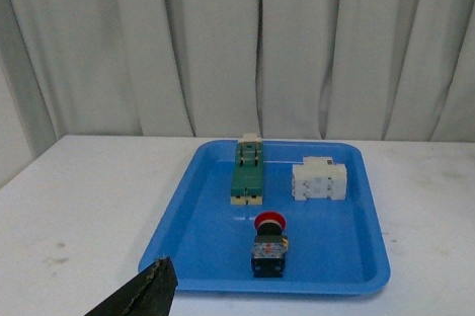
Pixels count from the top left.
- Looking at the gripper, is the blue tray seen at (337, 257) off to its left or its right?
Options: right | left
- right
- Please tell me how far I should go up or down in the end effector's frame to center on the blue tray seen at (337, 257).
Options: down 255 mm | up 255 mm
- down 255 mm
